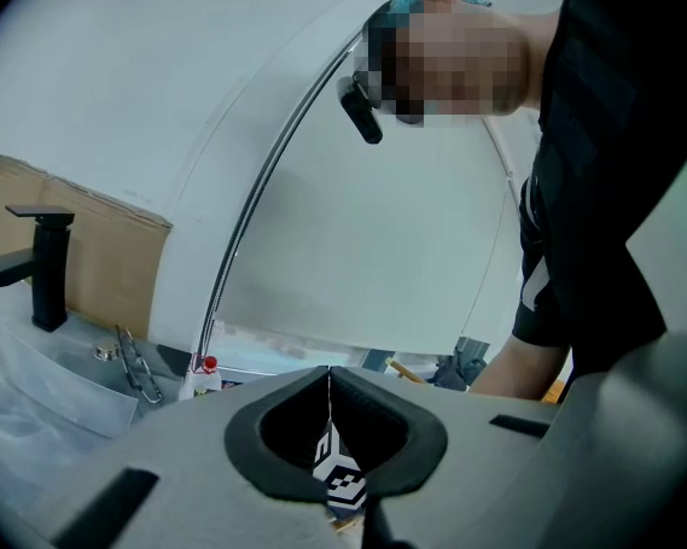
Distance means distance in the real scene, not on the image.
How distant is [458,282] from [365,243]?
2.740ft

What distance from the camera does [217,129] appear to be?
0.716 feet

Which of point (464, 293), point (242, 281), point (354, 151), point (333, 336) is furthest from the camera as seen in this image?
point (464, 293)

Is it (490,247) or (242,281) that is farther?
(490,247)

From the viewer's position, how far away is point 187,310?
257 mm

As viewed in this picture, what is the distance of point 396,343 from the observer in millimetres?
925

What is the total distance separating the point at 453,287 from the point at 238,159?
1.263m

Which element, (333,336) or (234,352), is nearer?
(333,336)

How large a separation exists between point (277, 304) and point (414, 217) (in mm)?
683

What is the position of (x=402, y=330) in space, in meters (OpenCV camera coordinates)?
(0.314, 0.290, 0.920)

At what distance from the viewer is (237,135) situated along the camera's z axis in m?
0.238

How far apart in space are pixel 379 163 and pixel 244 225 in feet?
1.764

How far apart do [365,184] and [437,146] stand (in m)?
0.549

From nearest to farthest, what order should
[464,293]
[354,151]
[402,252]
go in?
[354,151] → [402,252] → [464,293]

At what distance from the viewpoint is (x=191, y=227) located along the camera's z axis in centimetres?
23.7

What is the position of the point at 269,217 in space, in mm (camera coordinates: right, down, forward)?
(-213, -168, 494)

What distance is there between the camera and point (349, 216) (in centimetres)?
62.5

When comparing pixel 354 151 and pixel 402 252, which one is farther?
pixel 402 252

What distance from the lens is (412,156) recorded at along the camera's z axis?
71.4 centimetres

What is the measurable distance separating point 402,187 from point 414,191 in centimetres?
7.8

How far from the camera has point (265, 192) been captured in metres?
0.470

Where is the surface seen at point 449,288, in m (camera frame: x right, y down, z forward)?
(0.676, 0.088, 1.084)

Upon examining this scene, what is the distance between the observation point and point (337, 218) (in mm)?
603
